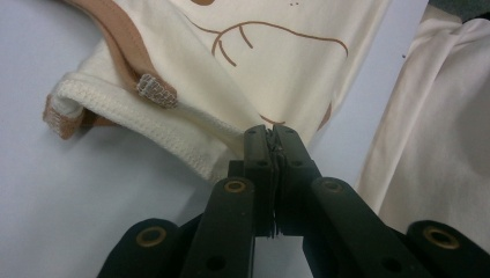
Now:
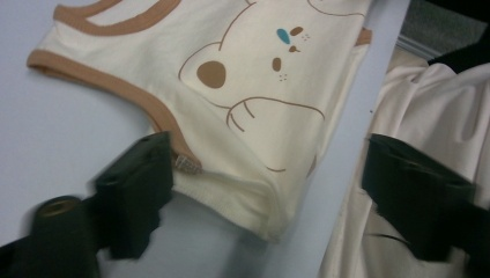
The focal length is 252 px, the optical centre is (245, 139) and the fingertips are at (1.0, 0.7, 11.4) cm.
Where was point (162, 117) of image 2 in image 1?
[120, 27]
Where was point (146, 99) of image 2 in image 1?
[99, 1]
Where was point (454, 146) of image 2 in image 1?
out of view
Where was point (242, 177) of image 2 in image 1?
[228, 123]
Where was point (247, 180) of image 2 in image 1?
[235, 128]
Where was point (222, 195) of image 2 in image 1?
[198, 143]
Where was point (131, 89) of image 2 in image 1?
out of view
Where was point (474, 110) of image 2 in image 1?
out of view
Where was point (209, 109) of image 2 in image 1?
[191, 29]
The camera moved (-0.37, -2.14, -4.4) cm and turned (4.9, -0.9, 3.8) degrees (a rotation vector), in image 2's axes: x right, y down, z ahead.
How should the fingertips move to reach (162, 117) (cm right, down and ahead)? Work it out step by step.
Same point in image 1: (120, 27)
Lens distortion: small
Corrected for the turn = (120, 27) rotated by (-4.9, 0.9, -3.8) degrees = (123, 61)
Shift in y = 61 - 117 = -56 px
Pixels from centre = 61 - 139 = -78 px
Depth = (focal length · move down - pixels from centre · move ahead) / shift = (252 · (-2.14) - (-78) · (-4.4)) / (-56) = (-539.28 - 343.2) / (-56) = -882.48 / (-56) = 15.8 cm
Right of the camera = (x - centre x) · depth / focal length = (162 - 245) · 15.8 / 252 = -5.2 cm
Down from the camera = (y - centre y) · depth / focal length = (117 - 139) · 15.8 / 252 = -1.4 cm
Offset = (right, down, depth) - fingertips = (-5.2, -1.4, 15.8) - (1.0, 0.7, 11.4) = (-6.2, -2.1, 4.4) cm
Is that point where the fingertips would close? no
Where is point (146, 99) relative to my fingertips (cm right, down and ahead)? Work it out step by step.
Same point in image 1: (99, 1)
Lens distortion: small
Corrected for the turn = (99, 1) rotated by (-4.9, 0.9, -3.8) degrees = (102, 38)
Shift in y = 38 - 99 = -61 px
Pixels from centre = 38 - 139 = -101 px
Depth = (focal length · move down - pixels from centre · move ahead) / shift = (252 · (-2.14) - (-101) · (-4.4)) / (-61) = (-539.28 - 444.4) / (-61) = -983.68 / (-61) = 16.1 cm
Right of the camera = (x - centre x) · depth / focal length = (146 - 245) · 16.1 / 252 = -6.3 cm
Down from the camera = (y - centre y) · depth / focal length = (99 - 139) · 16.1 / 252 = -2.6 cm
Offset = (right, down, depth) - fingertips = (-6.3, -2.6, 16.1) - (1.0, 0.7, 11.4) = (-7.3, -3.3, 4.7) cm
Is that point where the fingertips would close? no
